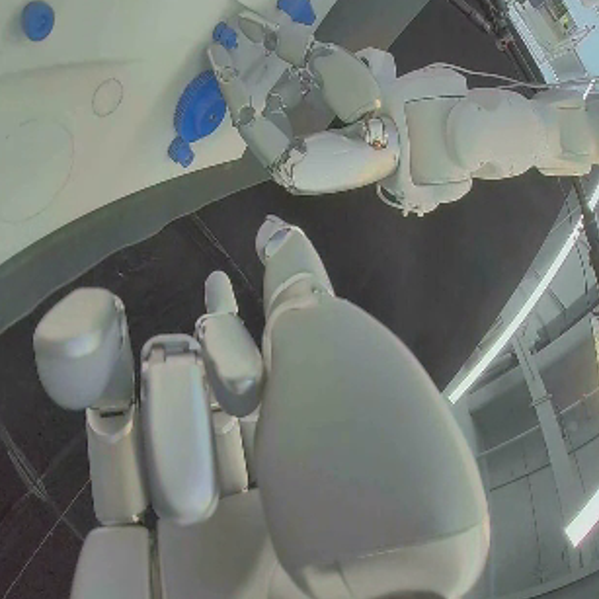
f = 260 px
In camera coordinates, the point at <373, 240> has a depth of 38.6 inches.
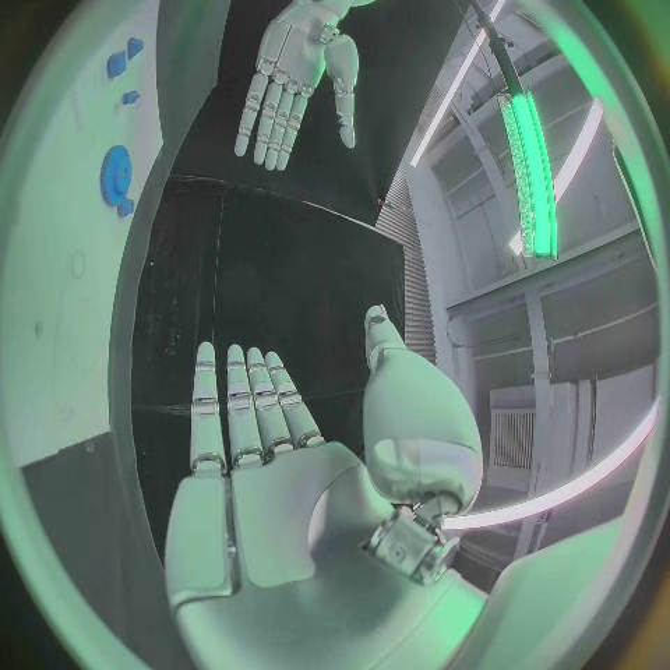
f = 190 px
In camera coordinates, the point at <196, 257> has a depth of 25.5 inches.
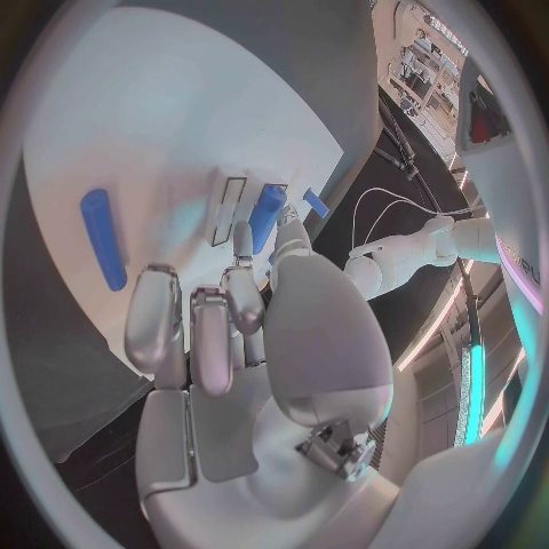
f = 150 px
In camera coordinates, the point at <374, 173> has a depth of 20.9 inches.
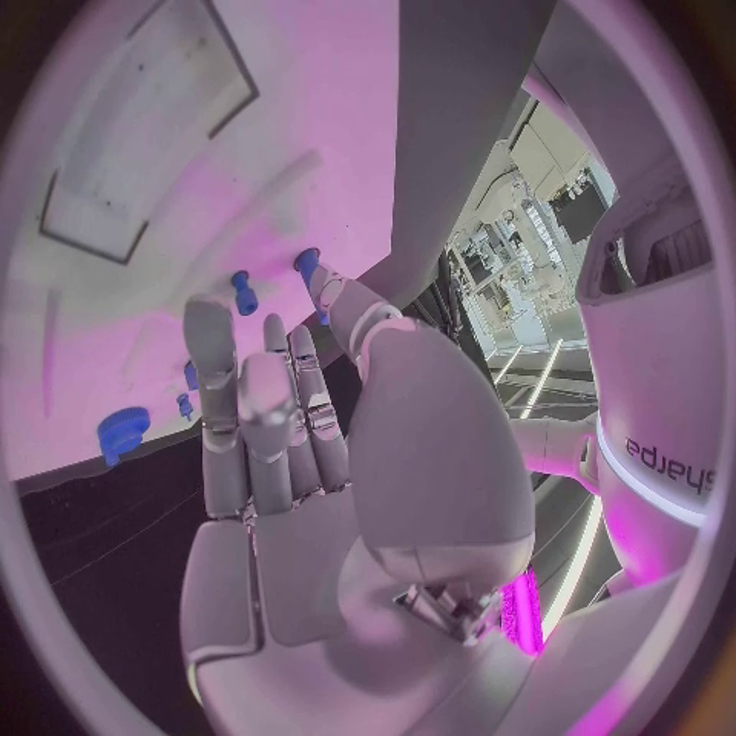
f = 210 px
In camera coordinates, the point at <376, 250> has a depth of 8.4 inches.
